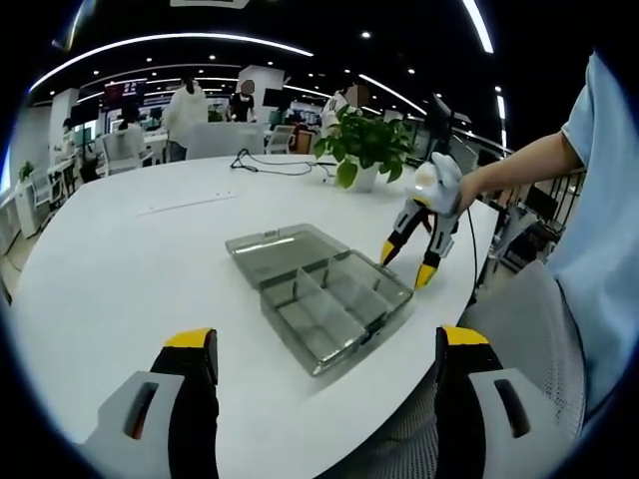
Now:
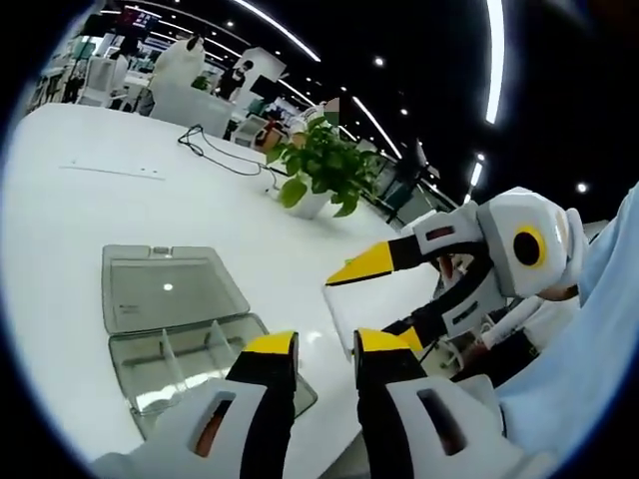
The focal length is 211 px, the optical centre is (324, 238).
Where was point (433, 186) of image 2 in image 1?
[469, 132]
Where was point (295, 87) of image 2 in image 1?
[302, 86]
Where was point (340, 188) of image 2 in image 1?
[384, 157]
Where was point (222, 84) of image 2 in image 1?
[234, 110]
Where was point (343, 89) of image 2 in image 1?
[347, 71]
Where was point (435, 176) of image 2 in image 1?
[466, 121]
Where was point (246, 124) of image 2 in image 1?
[274, 136]
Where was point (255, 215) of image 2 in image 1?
[323, 199]
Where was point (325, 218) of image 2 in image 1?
[381, 186]
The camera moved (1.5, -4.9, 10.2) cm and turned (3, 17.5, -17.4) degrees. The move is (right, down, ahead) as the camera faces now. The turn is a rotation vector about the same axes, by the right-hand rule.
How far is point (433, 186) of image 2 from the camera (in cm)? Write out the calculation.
Same point in image 1: (469, 132)
Lens distortion: too large to triangulate
Depth by eye ≈ 503.2 cm
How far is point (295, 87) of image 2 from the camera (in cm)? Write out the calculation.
Same point in image 1: (302, 86)
Lens distortion: too large to triangulate
Depth by eye ≈ 465.3 cm
